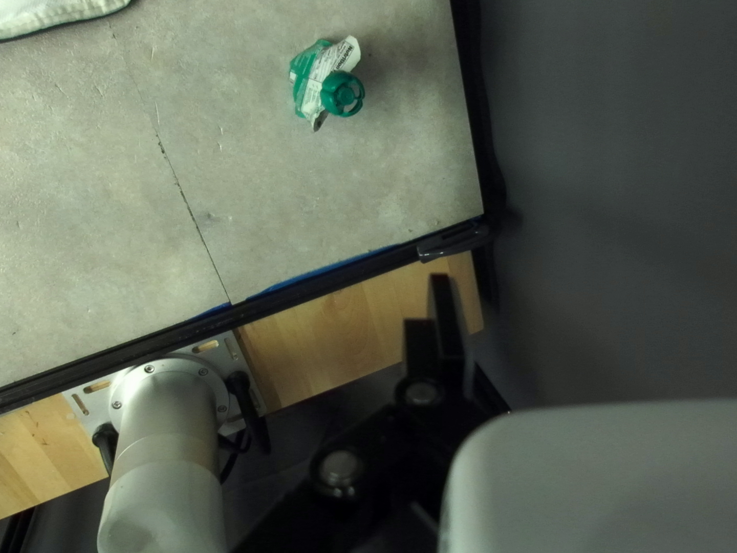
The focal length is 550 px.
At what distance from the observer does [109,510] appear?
0.460 m

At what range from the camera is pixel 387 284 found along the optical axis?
2.103ft

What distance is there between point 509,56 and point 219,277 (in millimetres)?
364

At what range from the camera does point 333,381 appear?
0.680 meters

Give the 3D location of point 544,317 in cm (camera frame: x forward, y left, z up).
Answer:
(61.4, -19.8, -4.6)

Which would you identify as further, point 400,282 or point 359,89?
point 400,282

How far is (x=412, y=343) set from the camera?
13.0 cm

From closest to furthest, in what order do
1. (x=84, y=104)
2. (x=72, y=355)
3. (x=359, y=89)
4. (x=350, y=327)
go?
1. (x=359, y=89)
2. (x=84, y=104)
3. (x=72, y=355)
4. (x=350, y=327)

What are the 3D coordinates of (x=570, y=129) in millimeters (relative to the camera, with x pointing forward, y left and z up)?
(466, -173, 126)

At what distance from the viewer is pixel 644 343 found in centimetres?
46.3

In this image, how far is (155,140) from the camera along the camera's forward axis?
0.511 m

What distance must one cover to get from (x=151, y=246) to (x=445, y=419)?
1.668 feet

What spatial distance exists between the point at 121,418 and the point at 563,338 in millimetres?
484

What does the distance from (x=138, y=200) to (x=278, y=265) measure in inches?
5.97

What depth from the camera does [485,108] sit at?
0.582m

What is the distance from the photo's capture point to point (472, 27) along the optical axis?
1.775 feet

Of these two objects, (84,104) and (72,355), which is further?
(72,355)

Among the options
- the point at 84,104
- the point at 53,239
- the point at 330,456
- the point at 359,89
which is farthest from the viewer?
the point at 53,239

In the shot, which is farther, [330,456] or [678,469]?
[330,456]

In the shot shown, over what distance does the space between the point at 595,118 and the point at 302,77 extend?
0.818 ft

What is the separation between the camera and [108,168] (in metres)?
0.510

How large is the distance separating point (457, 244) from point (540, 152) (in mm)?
137

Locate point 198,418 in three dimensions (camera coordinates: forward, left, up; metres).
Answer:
(0.526, 0.162, -0.135)
